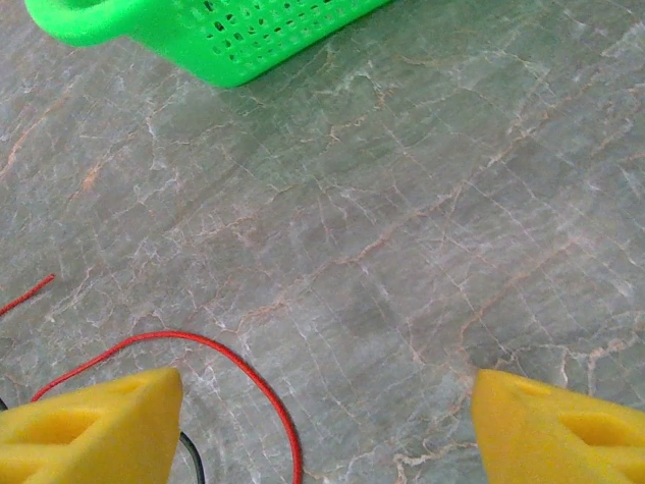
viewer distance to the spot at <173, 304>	0.230 meters
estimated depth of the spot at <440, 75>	0.200 meters
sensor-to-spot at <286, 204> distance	0.216 meters
